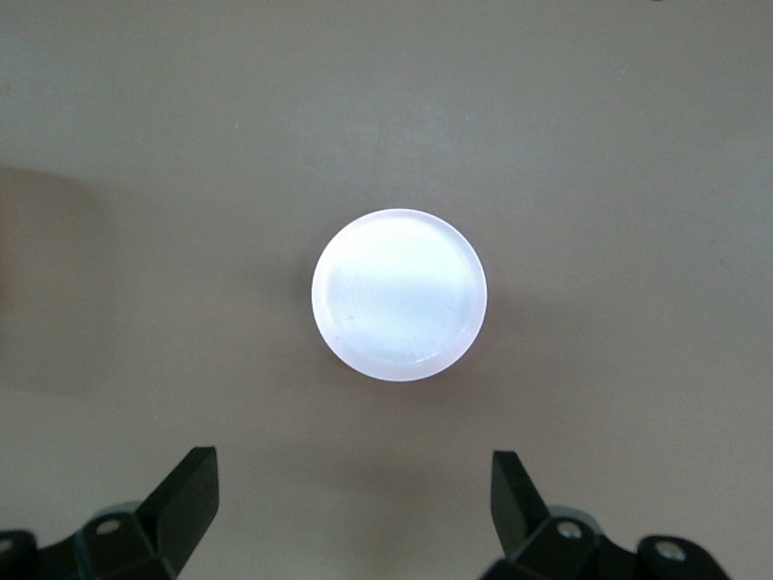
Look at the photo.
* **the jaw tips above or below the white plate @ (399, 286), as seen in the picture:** below
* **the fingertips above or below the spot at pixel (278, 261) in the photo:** below
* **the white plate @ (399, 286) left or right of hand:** right
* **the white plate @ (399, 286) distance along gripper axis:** 0.347 meters
